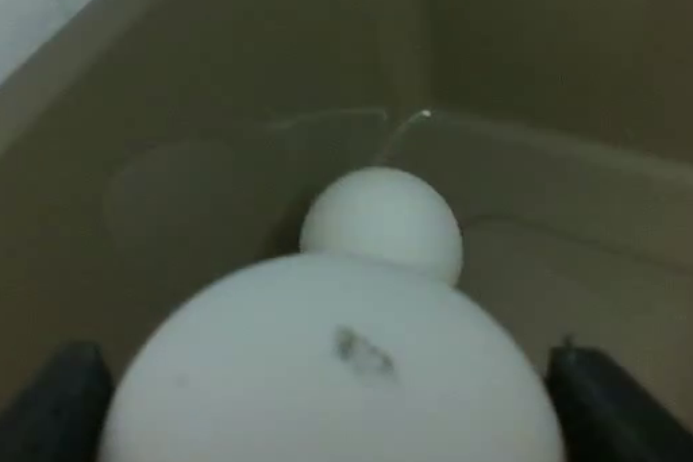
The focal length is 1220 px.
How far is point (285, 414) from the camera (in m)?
0.097
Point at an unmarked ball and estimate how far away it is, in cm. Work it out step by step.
Location: (330, 446)
Edges: (104, 428), (558, 428)
Apparent span = 558 - 104 = 454 px
Real span ≈ 3.8 cm
Distance from the camera = focal length · real span / apparent span = 1220 · 3.8 / 454 = 10.2 cm
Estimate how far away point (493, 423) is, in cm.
9.9
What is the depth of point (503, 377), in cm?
10.3
